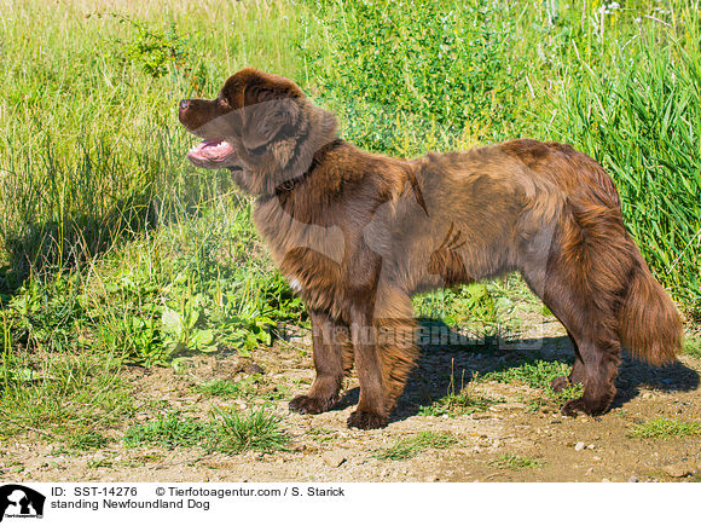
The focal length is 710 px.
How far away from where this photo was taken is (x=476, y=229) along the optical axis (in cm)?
363

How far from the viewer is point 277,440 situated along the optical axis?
10.9 feet

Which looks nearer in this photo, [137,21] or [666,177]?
[666,177]

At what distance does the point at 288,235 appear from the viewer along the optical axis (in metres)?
3.53

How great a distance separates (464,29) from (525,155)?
3114 millimetres

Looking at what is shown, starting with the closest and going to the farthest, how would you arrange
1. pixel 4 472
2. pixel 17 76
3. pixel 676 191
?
1. pixel 4 472
2. pixel 676 191
3. pixel 17 76

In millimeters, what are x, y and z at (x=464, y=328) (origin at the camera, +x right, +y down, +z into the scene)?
(821, 469, 5082)

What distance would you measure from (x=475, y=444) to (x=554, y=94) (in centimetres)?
421

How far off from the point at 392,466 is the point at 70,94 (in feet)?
17.5

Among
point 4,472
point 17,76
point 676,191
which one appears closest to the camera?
point 4,472

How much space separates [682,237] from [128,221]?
4000mm

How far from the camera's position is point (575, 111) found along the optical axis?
5313 mm

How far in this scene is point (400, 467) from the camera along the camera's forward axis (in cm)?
310

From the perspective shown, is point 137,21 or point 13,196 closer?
point 13,196

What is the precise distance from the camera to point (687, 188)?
4629 mm

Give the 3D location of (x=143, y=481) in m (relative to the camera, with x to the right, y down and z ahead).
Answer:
(-0.88, 0.93, 2.99)

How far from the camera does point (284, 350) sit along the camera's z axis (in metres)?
4.70

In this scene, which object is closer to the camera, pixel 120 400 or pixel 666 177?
pixel 120 400

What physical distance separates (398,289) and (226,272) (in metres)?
1.88

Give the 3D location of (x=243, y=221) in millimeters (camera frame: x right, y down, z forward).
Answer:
(-854, -328, 5640)

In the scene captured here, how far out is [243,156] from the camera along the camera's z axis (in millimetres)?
3511

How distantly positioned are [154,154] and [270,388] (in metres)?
2.61

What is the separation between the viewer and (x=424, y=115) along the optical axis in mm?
6343
